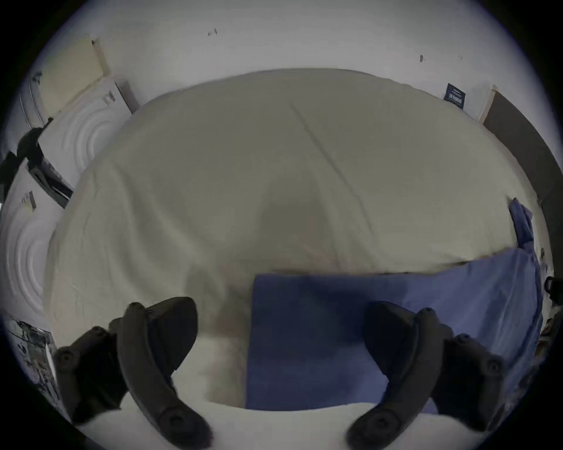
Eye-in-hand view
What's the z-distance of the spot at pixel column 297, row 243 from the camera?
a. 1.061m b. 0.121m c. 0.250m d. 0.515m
b.

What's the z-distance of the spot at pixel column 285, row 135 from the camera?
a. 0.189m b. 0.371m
a.

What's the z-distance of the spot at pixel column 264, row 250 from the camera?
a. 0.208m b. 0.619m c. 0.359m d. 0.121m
d.

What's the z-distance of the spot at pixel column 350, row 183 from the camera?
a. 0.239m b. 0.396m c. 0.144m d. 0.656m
c.

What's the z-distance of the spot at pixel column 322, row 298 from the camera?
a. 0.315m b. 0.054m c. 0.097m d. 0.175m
c.

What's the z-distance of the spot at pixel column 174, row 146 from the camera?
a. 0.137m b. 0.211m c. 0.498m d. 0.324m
b.

